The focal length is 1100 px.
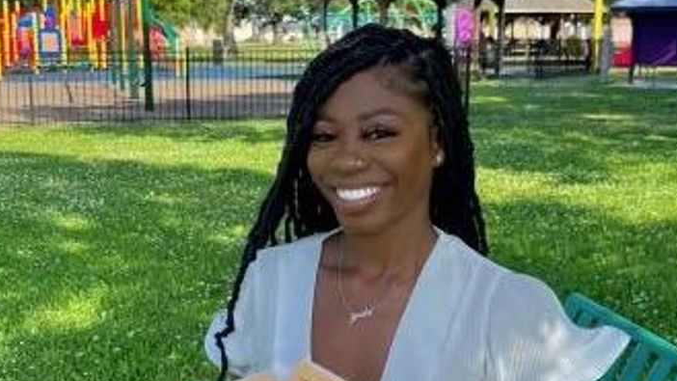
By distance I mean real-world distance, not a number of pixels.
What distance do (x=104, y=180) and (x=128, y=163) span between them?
4.94ft

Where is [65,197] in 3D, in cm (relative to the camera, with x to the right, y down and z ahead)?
(-245, 6, 982)

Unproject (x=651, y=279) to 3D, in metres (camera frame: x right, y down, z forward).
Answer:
(1.75, 0.50, 6.22)

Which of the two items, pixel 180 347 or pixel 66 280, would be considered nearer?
pixel 180 347

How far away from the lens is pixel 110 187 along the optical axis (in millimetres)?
10422

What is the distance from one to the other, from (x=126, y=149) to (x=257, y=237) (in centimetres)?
1201

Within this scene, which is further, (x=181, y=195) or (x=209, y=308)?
(x=181, y=195)

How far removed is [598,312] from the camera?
9.66 ft

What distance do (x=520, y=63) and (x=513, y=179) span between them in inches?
1208

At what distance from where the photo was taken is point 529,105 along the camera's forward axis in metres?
20.3

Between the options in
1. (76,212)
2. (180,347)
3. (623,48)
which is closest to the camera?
(180,347)

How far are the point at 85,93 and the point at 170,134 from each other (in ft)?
37.0

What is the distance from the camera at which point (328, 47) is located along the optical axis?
216cm

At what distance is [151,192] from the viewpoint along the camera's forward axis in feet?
32.8

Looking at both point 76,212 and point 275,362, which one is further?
point 76,212

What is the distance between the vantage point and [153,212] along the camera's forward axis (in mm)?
8898

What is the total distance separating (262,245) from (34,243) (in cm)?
570

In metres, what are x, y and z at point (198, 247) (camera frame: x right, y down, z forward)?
(-0.96, 0.39, 7.48)

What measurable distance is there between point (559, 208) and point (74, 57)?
24889 mm

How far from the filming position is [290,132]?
222 cm

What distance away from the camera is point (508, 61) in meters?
41.8

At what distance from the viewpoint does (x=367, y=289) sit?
2121 millimetres

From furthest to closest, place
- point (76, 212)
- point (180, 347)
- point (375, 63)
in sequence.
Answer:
point (76, 212), point (180, 347), point (375, 63)
